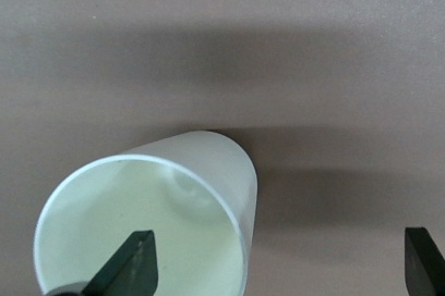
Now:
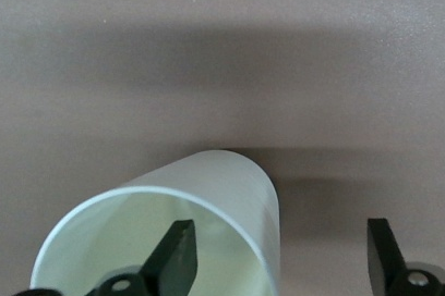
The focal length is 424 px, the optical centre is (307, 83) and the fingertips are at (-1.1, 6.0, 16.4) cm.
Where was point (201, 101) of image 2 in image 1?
[187, 89]
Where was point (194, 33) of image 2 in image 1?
[177, 26]
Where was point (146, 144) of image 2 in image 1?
[137, 128]
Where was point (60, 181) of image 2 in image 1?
[59, 164]
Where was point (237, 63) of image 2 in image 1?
[218, 54]
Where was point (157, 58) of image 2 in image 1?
[144, 50]
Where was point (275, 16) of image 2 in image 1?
[255, 11]
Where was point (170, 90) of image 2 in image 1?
[158, 79]
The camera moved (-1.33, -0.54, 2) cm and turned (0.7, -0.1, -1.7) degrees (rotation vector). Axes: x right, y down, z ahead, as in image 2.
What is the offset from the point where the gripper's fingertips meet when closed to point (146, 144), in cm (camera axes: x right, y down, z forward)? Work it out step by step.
Match in image 1: (137, 128)
Lens distortion: small
Without the rotation = (137, 128) rotated by (-0.7, 0.1, 1.7) degrees = (136, 128)
Disparity in y = 128 − 144 = -16 px
Pixels from centre = 128 − 83 = 45 px
Depth = (focal length × move down − pixels from centre × move ahead) / disparity = (424 × (-0.54) − 45 × 2) / (-16) = (-228.96 − 90) / (-16) = -318.96 / (-16) = 19.9 cm
Right of the camera = (x − centre x) × depth / focal length = (146 − 307) × 19.9 / 424 = -7.6 cm
Down from the camera = (y − centre y) × depth / focal length = (144 − 83) × 19.9 / 424 = 2.9 cm
Offset = (right, down, depth) − fingertips = (-7.6, 2.9, 19.9) − (-1.1, 6.0, 16.4) = (-6.5, -3.1, 3.5) cm
Between the fingers? no
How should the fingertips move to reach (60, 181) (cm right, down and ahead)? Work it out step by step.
Match in image 1: (59, 164)
Lens distortion: small
Without the rotation = (59, 164) rotated by (-0.7, 0.1, 1.7) degrees = (57, 162)
Disparity in y = 162 − 181 = -19 px
Pixels from centre = 162 − 83 = 79 px
Depth = (focal length × move down − pixels from centre × move ahead) / disparity = (424 × (-0.54) − 79 × 2) / (-19) = (-228.96 − 158) / (-19) = -386.96 / (-19) = 20.4 cm
Right of the camera ≈ -12.1 cm
Down from the camera ≈ 4.8 cm
Offset = (right, down, depth) − fingertips = (-12.1, 4.8, 20.4) − (-1.1, 6.0, 16.4) = (-11.0, -1.2, 4.0) cm
Between the fingers? no
